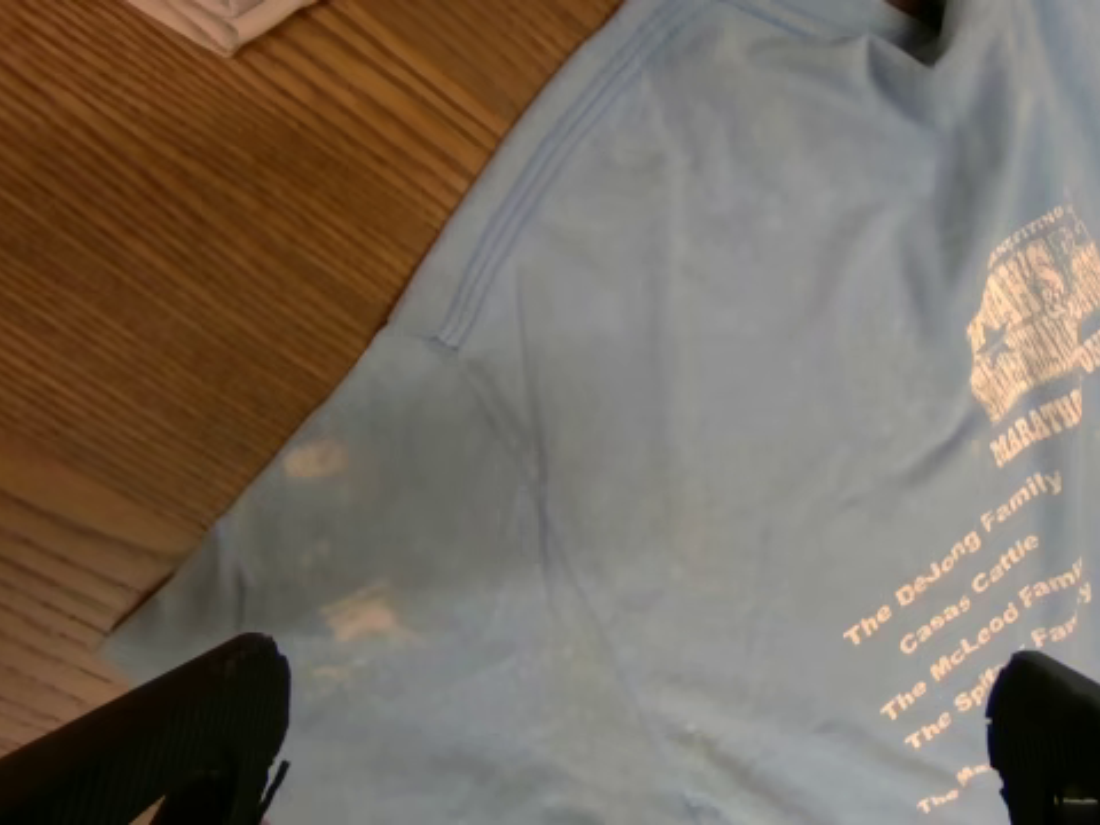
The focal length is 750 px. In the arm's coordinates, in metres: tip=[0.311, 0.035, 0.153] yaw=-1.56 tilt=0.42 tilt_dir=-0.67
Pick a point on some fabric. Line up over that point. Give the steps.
Fabric: pixel (225, 35)
Spot straight below the gripper: (512, 453)
Offset right in the picture ~ -0.079 m
Offset up in the picture ~ 0.122 m
Picture right, in the arm's axes = (cos(yaw), sin(yaw)) = (cos(-1.56), sin(-1.56)) = (0.011, -1.000)
Picture up, in the arm's axes = (-sin(yaw), cos(yaw)) = (1.000, 0.011)
Move = offset right * picture right + offset up * picture up = -0.079 * (0.011, -1.000) + 0.122 * (1.000, 0.011) = (0.121, 0.080) m
New position = tip + move = (0.311, 0.035) + (0.121, 0.080) = (0.432, 0.115) m
Length of the move = sqrt(0.121**2 + 0.080**2) = 0.145 m
Already lined up (within 0.02 m)? 0.145 >= 0.02, so no
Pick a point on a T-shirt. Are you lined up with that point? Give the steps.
T-shirt: pixel (853, 397)
Spot straight below the gripper: (512, 453)
Offset right in the picture ~ 0.123 m
Offset up in the picture ~ 0.016 m
Picture right, in the arm's axes = (cos(yaw), sin(yaw)) = (cos(-1.56), sin(-1.56)) = (0.011, -1.000)
Picture up, in the arm's axes = (-sin(yaw), cos(yaw)) = (1.000, 0.011)
Move = offset right * picture right + offset up * picture up = 0.123 * (0.011, -1.000) + 0.016 * (1.000, 0.011) = (0.017, -0.123) m
New position = tip + move = (0.311, 0.035) + (0.017, -0.123) = (0.328, -0.088) m
Length of the move = sqrt(0.017**2 + (-0.123)**2) = 0.124 m
Lined up (within 0.02 m)? 0.124 >= 0.02, so no
